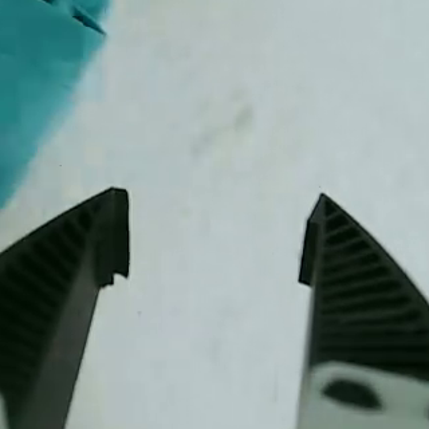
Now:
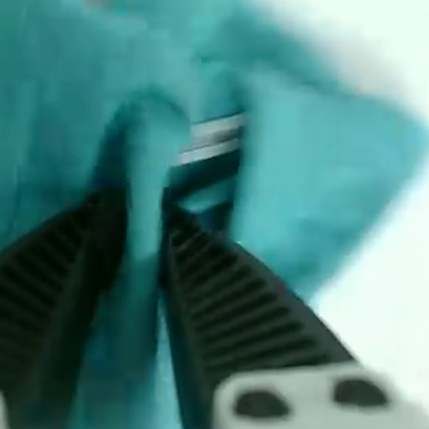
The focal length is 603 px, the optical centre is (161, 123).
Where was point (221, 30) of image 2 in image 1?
out of view
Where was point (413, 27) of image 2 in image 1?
out of view
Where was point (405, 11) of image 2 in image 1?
out of view
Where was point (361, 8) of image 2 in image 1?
out of view
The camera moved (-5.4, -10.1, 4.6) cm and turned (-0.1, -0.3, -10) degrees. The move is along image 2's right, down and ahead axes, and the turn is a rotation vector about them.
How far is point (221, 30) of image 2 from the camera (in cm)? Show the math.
Same point in image 1: out of view, so can't triangulate
Depth ~ 16.1 cm
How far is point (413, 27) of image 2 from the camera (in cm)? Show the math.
Same point in image 1: out of view, so can't triangulate
Depth ~ 17.3 cm
